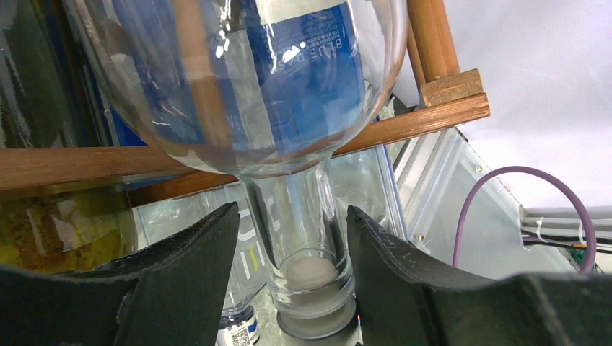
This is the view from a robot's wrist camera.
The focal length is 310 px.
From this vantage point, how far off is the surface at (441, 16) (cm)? 11.5 cm.
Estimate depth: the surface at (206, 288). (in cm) 10.1 cm.
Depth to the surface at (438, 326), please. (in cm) 5.4 cm.
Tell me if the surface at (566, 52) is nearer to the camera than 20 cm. No.
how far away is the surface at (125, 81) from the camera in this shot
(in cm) 8.8 cm.
